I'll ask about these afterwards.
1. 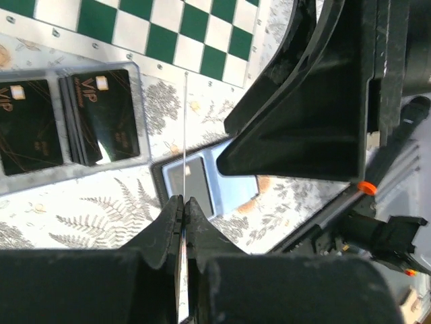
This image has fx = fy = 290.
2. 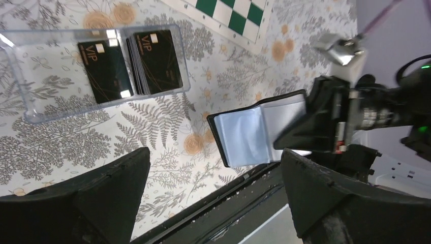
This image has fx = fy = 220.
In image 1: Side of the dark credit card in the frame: left.
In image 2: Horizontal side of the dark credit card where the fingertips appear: right
